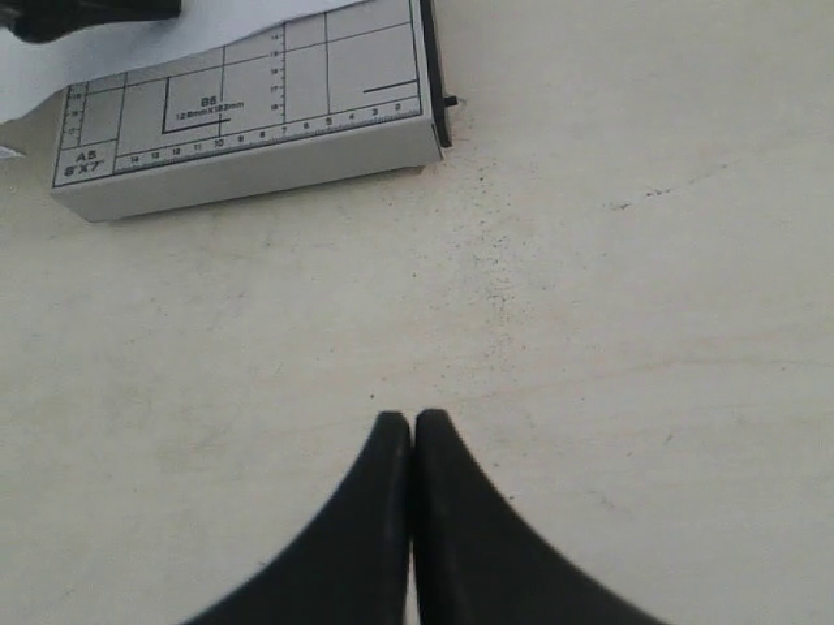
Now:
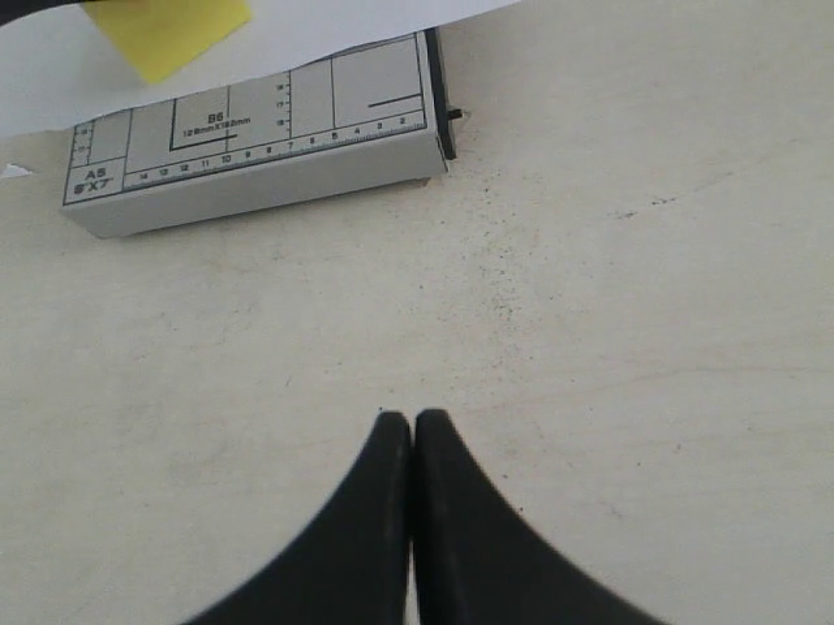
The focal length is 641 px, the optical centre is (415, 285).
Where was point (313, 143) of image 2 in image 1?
[307, 129]
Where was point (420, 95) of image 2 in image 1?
[416, 81]
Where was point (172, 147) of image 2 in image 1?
[164, 130]
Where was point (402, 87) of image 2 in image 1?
[397, 73]
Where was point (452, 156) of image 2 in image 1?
[448, 144]
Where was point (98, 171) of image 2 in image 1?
[88, 153]
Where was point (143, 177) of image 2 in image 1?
[135, 160]
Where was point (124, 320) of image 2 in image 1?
[114, 305]
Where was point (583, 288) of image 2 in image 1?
[576, 278]
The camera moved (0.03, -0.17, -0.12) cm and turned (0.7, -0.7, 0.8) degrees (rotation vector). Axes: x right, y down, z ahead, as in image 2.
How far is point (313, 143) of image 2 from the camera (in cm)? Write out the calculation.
In image 1: (307, 129)
Lens distortion: small
With the camera's turn undone = (307, 129) rotated by (-0.7, 0.7, -0.8) degrees = (313, 139)
Disparity in y = 139 - 143 = -4 px, too small to triangulate
Estimated depth: about 27.7 cm
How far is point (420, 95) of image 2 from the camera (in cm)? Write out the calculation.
In image 1: (416, 81)
Lens distortion: small
With the camera's turn undone = (416, 81) rotated by (-0.7, 0.7, -0.8) degrees = (421, 90)
Disparity in y = 90 - 95 = -5 px, too small to triangulate
Estimated depth: about 27.4 cm
